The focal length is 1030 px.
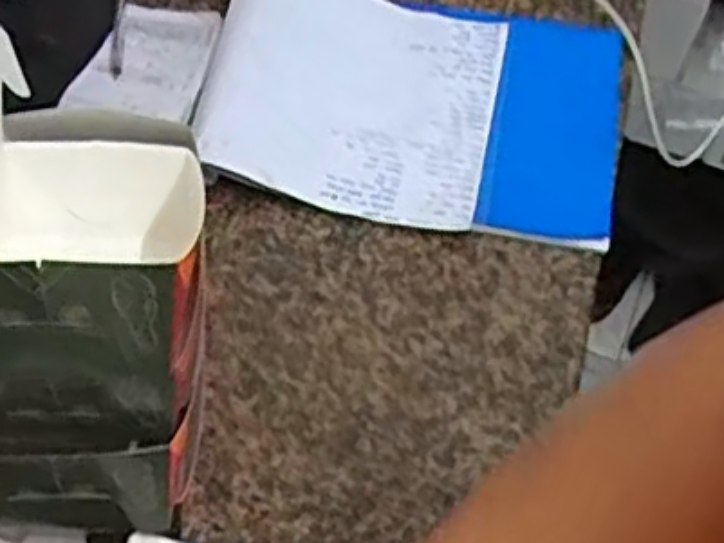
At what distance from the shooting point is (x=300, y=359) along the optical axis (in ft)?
2.21

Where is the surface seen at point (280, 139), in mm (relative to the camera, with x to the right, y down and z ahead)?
(-59, -95, 740)

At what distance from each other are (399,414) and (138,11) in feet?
1.27

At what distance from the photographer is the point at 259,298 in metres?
0.69

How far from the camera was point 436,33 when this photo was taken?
32.65 inches

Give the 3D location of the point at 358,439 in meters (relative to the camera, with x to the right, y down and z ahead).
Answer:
(-0.003, 0.105, 0.649)

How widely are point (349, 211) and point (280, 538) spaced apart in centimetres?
23.8

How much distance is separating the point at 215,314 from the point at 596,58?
364mm

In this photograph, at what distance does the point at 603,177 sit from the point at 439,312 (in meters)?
0.17

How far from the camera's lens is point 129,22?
0.80m

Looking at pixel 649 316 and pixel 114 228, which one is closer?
pixel 114 228

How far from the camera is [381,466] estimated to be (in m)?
0.64

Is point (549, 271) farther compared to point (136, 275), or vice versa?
point (549, 271)

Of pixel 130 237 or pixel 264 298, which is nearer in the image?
pixel 130 237

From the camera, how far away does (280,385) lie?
0.67 m

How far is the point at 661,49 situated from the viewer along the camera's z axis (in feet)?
3.45

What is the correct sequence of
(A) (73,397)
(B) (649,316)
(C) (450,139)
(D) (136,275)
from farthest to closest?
(B) (649,316)
(C) (450,139)
(A) (73,397)
(D) (136,275)

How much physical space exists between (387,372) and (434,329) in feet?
0.15

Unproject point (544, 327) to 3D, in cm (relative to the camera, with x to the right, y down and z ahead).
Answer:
(12.1, 3.7, 70.1)

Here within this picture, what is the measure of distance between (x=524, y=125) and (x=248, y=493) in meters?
0.35

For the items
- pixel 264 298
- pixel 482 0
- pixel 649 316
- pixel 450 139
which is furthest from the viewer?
pixel 649 316

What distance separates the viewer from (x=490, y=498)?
0.43 m

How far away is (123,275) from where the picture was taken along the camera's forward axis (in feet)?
1.47
